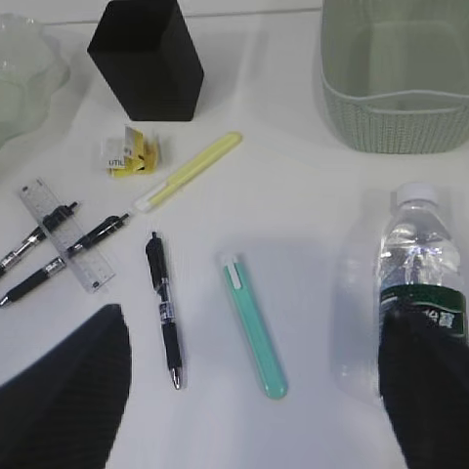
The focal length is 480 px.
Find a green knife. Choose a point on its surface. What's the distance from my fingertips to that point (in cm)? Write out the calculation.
Where the fingertips would meet: pixel (251, 316), depth ≈ 12.1 cm
Green knife: pixel (254, 322), depth ≈ 39.2 cm
Ahead = object depth - fingertip depth = 39.2 - 12.1 = 27.1 cm
Right of the fingertips ≈ 0.0 cm
Down from the fingertips ≈ 6.2 cm
Distance = sqrt(ahead^2 + right^2 + down^2) = sqrt(27.1^2 + 0.0^2 + 6.2^2) = 27.8 cm
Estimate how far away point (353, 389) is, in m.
0.364
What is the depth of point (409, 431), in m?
0.101
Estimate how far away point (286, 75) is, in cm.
53.0
